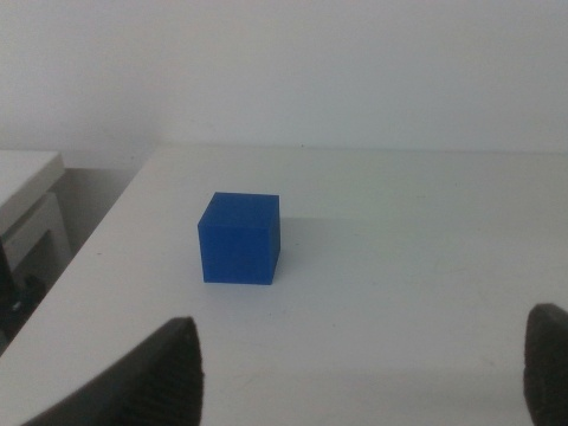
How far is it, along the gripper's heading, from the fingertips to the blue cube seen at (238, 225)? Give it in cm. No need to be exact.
25 centimetres from the fingertips.
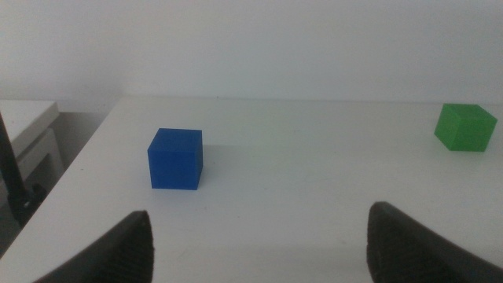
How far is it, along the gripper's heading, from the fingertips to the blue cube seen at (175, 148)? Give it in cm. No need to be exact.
26 centimetres from the fingertips.
